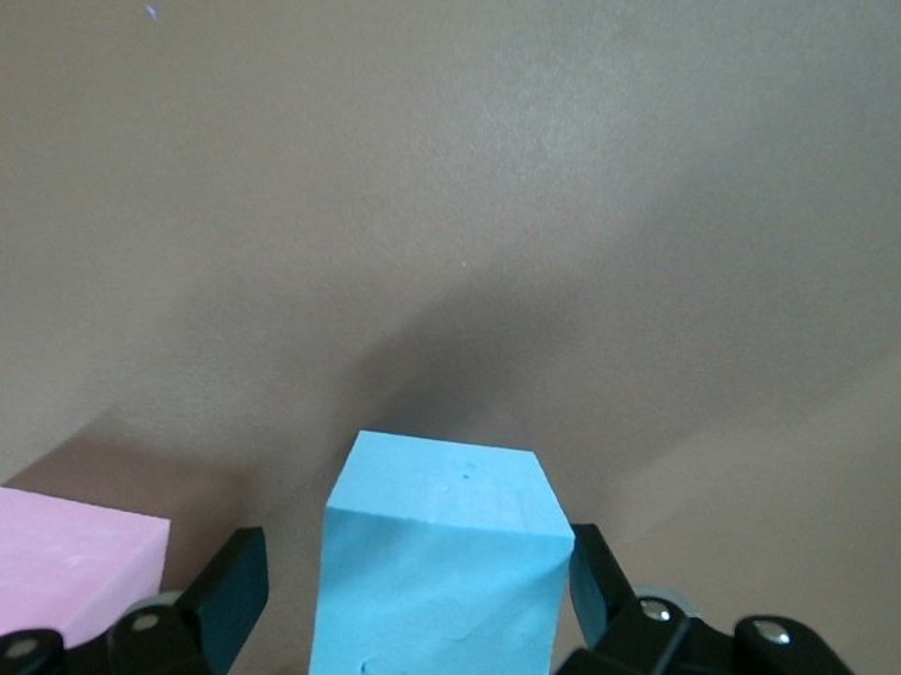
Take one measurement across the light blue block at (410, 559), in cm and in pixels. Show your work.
True span ≈ 5.9 cm
Endpoints: (323, 551), (565, 575)
Span in the image = √((565 − 323)² + (575 − 551)²) = 243 px
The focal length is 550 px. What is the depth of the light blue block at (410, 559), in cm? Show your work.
Distance from the camera = focal length × true span ÷ span in the image = 550 × 5.9 ÷ 243 = 13.4 cm
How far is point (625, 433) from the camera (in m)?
0.189
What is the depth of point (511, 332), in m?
0.183
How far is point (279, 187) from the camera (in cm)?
17.3
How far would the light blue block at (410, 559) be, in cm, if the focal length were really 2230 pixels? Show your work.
Distance from the camera = focal length × true span ÷ span in the image = 2230 × 5.9 ÷ 243 = 54.1 cm
